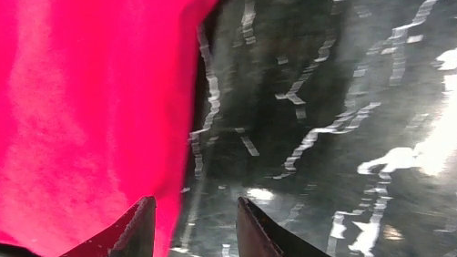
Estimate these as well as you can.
Input: If the gripper were to line up with the red cloth at pixel (x=55, y=45), would it shift left or right?
Output: left
Input: How far forward of the tool tip is the red cloth at pixel (x=55, y=45), along the tool axis, in m? Just the number.
Output: 0.050
